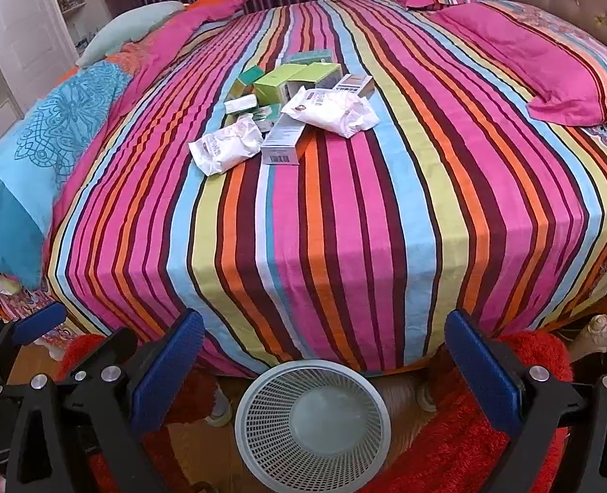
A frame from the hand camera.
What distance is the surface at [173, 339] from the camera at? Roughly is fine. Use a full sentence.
The distance from the camera to the surface at [173, 339] comes out to 10 cm.
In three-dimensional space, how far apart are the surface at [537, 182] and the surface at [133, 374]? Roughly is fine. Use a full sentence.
The distance separating the surface at [537, 182] and the surface at [133, 374] is roughly 40 cm.
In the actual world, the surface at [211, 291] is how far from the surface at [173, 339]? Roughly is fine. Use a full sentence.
Measured in 3D, the distance from the surface at [211, 291] to the surface at [173, 339] is 24 cm.
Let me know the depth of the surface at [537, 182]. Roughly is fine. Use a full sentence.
In camera coordinates, the surface at [537, 182] has a depth of 27 cm.
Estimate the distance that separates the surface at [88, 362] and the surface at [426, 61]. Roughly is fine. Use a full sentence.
The surface at [88, 362] and the surface at [426, 61] sit about 68 cm from each other.
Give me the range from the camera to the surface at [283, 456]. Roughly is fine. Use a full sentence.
The distance from the camera to the surface at [283, 456] comes out to 47 cm.
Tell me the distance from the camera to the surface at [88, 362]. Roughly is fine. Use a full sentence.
From where the picture was taken, the surface at [88, 362] is about 11 cm away.
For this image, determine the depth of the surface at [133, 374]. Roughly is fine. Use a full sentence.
In this image, the depth of the surface at [133, 374] is roughly 7 cm.
